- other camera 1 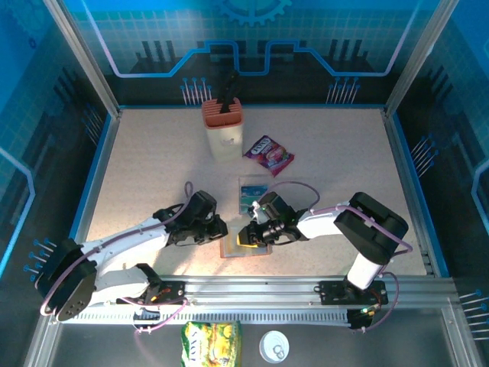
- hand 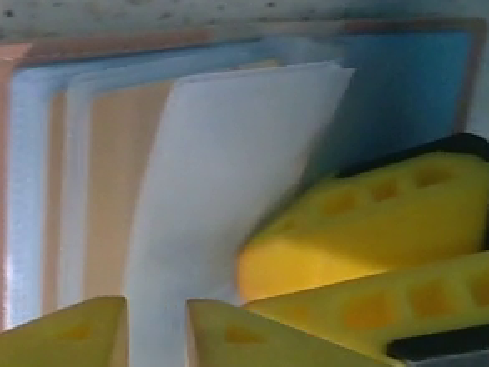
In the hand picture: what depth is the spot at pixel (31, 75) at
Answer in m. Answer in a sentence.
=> From the look of it, the spot at pixel (31, 75) is 0.120 m from the camera.
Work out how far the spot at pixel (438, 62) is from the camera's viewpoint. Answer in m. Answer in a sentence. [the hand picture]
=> The photo places the spot at pixel (438, 62) at a depth of 0.193 m.
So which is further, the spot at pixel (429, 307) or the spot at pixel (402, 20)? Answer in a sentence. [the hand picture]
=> Ranking the spot at pixel (429, 307) and the spot at pixel (402, 20) by depth, the farther comes out as the spot at pixel (402, 20).
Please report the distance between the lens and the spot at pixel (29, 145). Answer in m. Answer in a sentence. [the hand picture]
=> Along the camera's viewing axis, the spot at pixel (29, 145) is 0.126 m out.
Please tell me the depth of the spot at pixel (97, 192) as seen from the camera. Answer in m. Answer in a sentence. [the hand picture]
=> The camera's distance to the spot at pixel (97, 192) comes out to 0.138 m.
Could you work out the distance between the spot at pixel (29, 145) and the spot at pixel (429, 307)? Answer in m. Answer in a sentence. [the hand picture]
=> The distance from the spot at pixel (29, 145) to the spot at pixel (429, 307) is 0.082 m.
